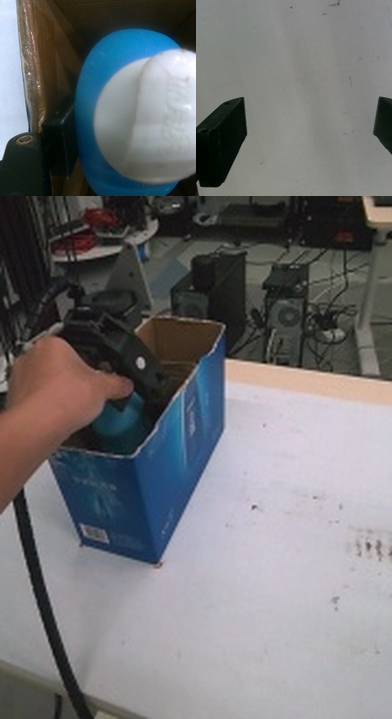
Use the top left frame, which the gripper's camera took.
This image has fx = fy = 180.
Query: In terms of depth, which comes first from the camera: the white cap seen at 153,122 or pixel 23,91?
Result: The white cap seen at 153,122.
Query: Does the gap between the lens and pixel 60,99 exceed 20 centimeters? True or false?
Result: False.
